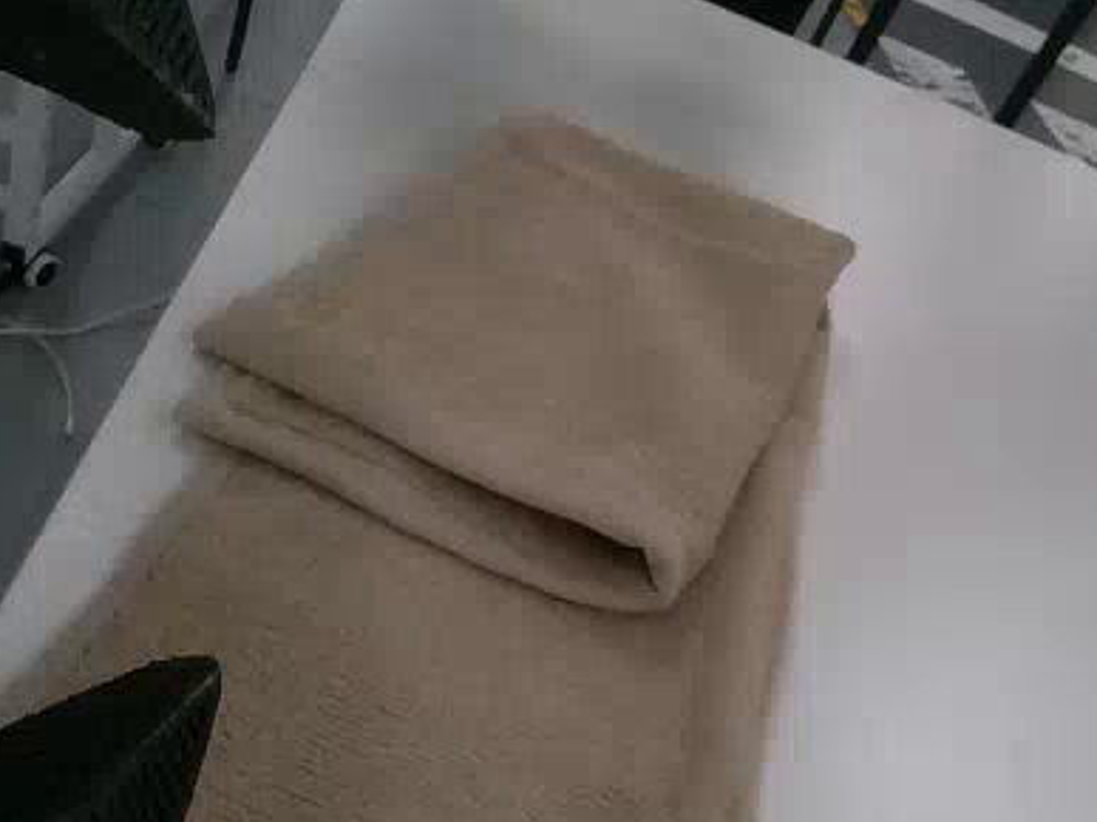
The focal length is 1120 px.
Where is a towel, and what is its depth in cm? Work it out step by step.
Pixel: (474, 554)
Endpoints: (123, 570), (776, 667)
Span in the image = sqrt((776 - 123)^2 + (667 - 570)^2) = 660 px
True span: about 17.2 cm
Depth = focal length * true span / span in the image = 1120 * 17.2 / 660 = 29.2 cm
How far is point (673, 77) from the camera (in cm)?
68.4
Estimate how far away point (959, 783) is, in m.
0.33
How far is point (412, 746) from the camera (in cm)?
25.9
